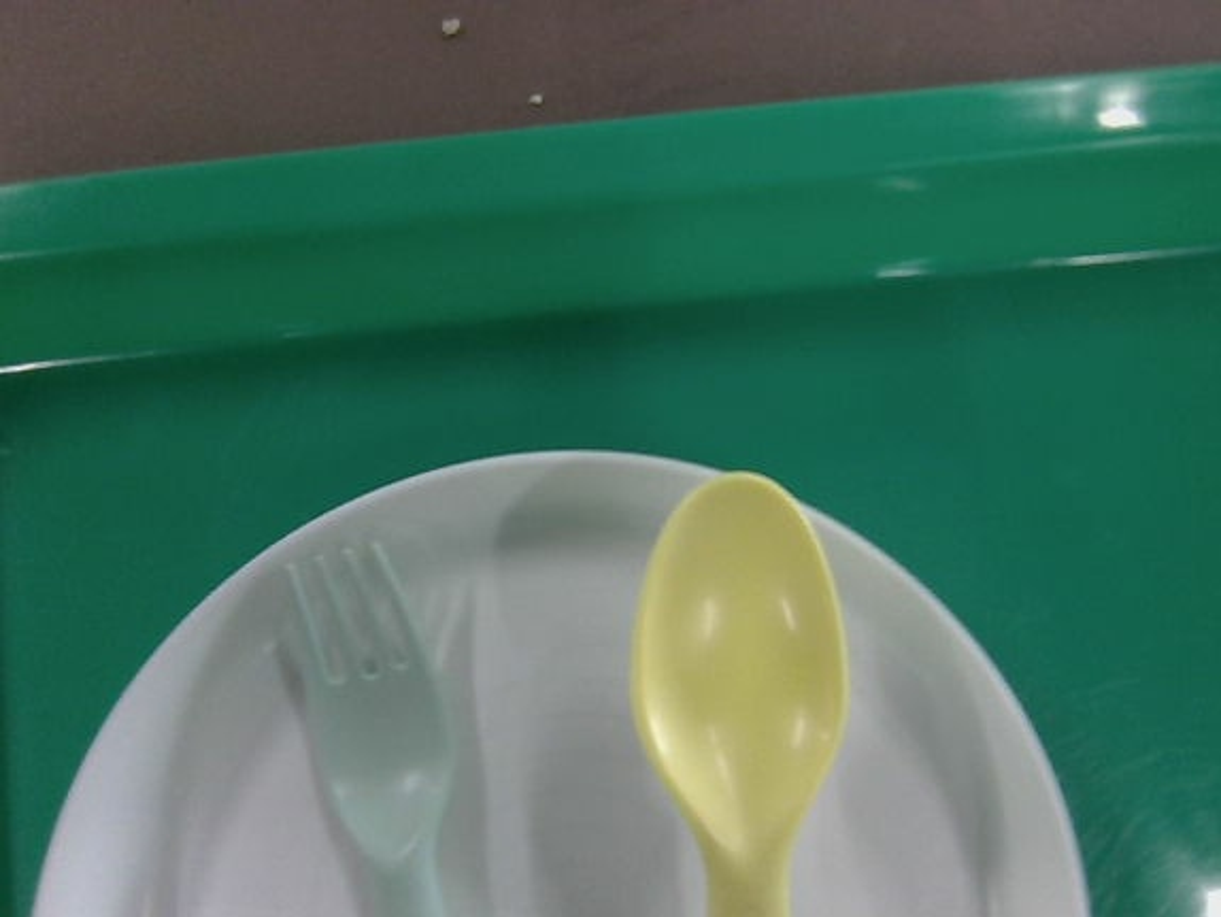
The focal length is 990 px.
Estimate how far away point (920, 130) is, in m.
0.175
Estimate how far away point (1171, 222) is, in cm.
19.8
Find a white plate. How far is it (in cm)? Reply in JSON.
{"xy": [196, 898], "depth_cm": 19.0}
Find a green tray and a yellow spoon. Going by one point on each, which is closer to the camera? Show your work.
Green tray: at (1032, 328), depth ≈ 20.6 cm
Yellow spoon: at (739, 647), depth ≈ 15.7 cm
Compare the depths: 15.7 < 20.6
Closer: yellow spoon
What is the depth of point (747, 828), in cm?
15.1
